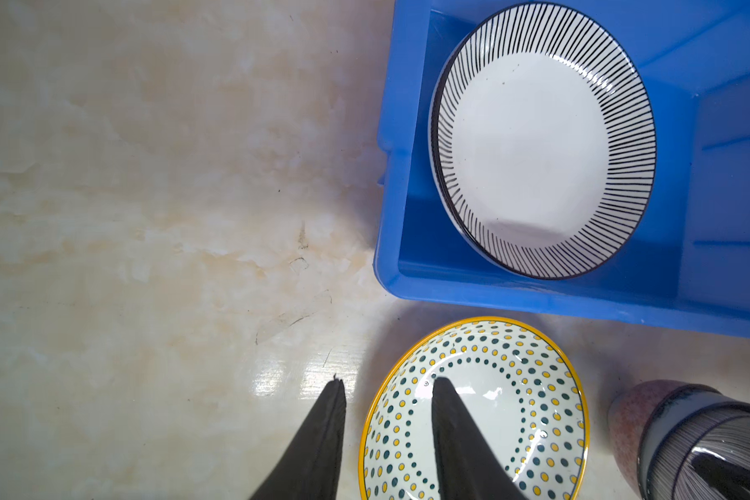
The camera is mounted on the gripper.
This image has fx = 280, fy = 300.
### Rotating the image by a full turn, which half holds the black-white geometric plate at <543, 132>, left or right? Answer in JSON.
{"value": "right"}

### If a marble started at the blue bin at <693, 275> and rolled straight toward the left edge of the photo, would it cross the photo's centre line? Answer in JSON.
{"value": "yes"}

